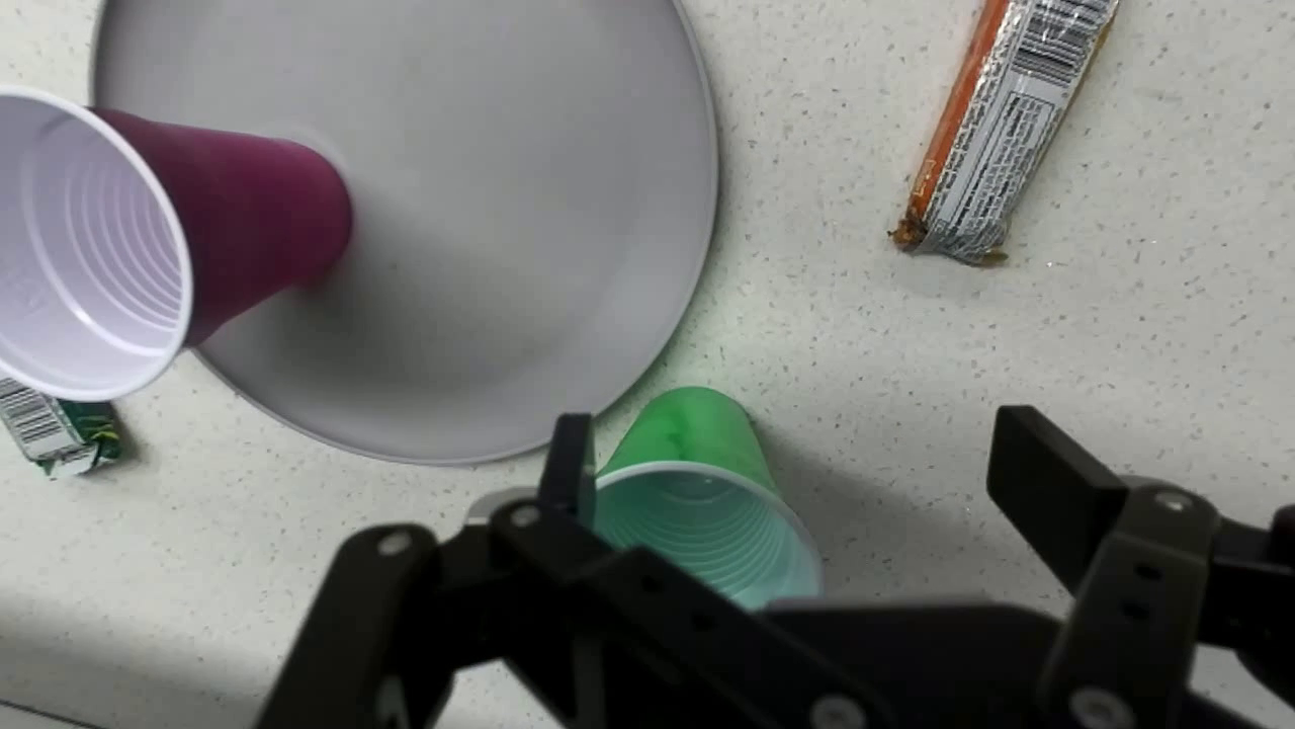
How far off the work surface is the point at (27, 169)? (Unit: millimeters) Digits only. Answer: 91
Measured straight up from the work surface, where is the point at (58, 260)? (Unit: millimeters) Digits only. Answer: 85
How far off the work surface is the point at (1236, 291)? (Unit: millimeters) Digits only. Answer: 0
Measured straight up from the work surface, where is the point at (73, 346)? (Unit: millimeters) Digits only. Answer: 101
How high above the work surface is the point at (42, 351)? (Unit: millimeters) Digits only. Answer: 110
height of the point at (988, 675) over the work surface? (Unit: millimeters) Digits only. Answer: 249
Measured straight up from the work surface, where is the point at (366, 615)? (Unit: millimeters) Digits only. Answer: 247
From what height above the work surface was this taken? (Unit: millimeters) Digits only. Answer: 319
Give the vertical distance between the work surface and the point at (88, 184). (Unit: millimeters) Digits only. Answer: 70
